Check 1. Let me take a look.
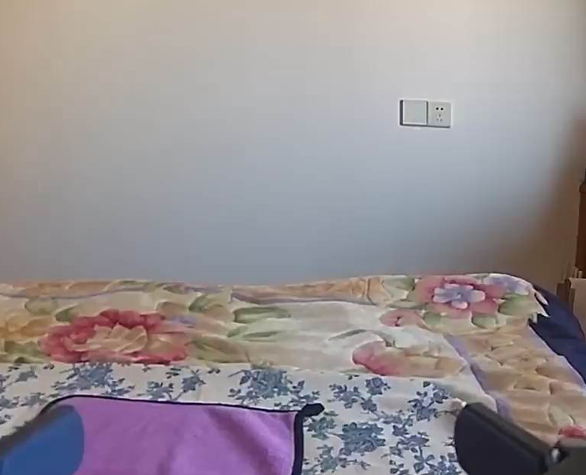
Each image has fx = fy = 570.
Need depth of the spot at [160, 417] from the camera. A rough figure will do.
Roughly 55 centimeters.

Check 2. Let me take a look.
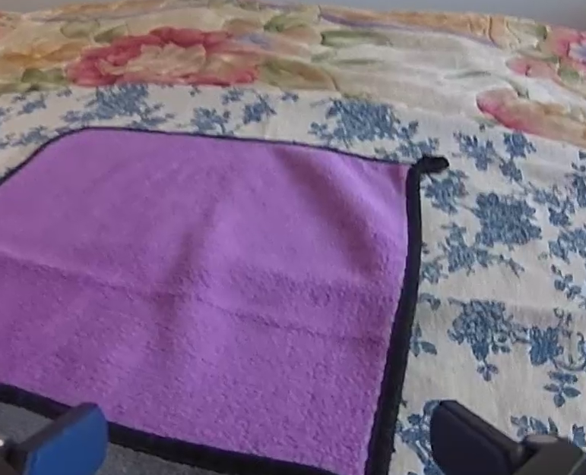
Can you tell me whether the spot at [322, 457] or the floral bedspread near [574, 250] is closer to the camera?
The spot at [322, 457].

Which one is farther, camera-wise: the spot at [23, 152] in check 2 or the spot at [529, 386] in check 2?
The spot at [23, 152] in check 2.

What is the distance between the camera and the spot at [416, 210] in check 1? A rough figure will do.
Roughly 181 centimeters.

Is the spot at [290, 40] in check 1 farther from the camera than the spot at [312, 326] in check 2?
Yes.

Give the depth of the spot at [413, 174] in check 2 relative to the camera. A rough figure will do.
Roughly 37 centimeters.

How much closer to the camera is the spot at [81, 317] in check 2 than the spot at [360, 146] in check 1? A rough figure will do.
155 centimeters.

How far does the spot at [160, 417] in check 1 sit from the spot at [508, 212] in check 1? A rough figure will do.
Roughly 154 centimeters.

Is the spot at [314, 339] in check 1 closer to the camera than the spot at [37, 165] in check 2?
No.

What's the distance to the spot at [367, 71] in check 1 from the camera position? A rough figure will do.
Roughly 175 centimeters.

